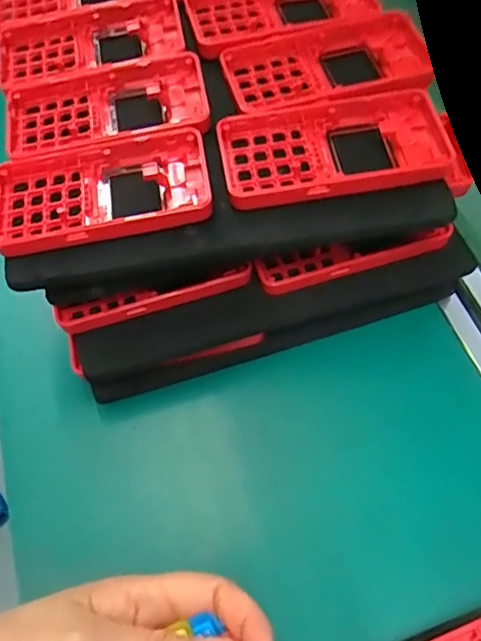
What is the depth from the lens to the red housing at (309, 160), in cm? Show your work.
Opposite edges: (222, 166), (444, 131)
Real size parallel to the image plane ~ 12.9 cm
Size in pixels = sqrt((444 - 222)**2 + (166 - 131)**2) = 225 px
Focal length ~ 570 px
Distance = focal length * real size / size in pixels = 570 * 12.9 / 225 = 32.7 cm
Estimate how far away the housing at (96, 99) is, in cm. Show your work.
Opposite edges: (6, 120), (206, 90)
Real size parallel to the image plane ~ 12.6 cm
Size in pixels = sqrt((206 - 6)**2 + (120 - 90)**2) = 202 px
Distance = focal length * real size / size in pixels = 570 * 12.6 / 202 = 35.6 cm
